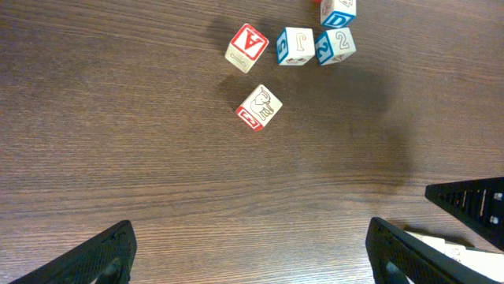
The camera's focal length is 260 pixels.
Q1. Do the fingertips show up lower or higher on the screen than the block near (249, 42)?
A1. Lower

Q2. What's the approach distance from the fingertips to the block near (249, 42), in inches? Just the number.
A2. 7.7

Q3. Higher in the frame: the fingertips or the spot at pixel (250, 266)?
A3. The fingertips

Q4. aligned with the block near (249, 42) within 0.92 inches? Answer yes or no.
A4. No

